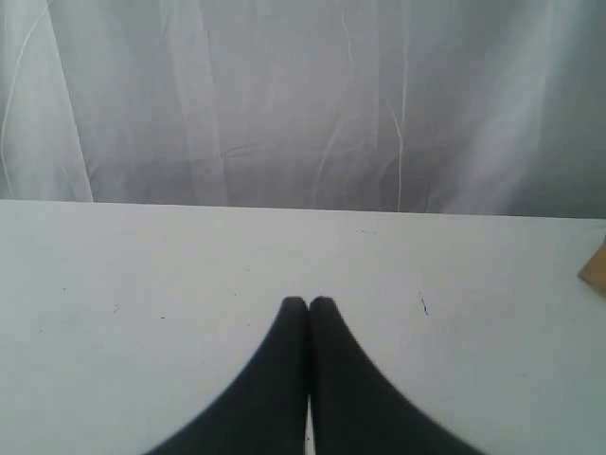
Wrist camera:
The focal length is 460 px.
1000 mm — is the spot at <296, 243> closer than that to the camera?
Yes.
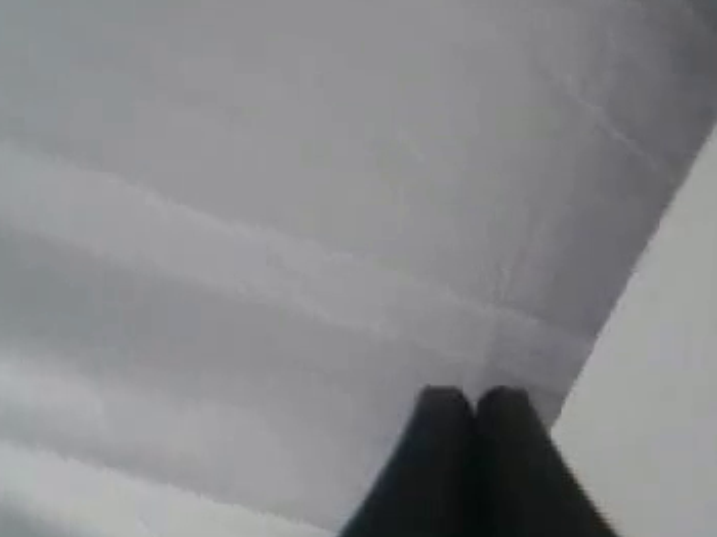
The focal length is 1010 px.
2000 mm — is the spot at <621, 183> closer than that to the camera?
Yes.
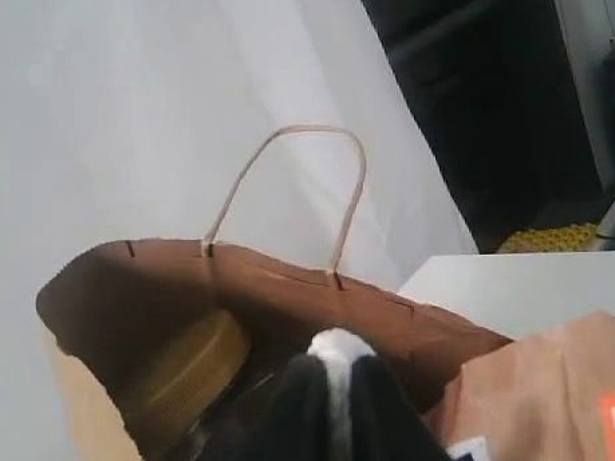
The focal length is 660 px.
400 mm — is the spot at <354, 270> closer than that to the camera?
No.
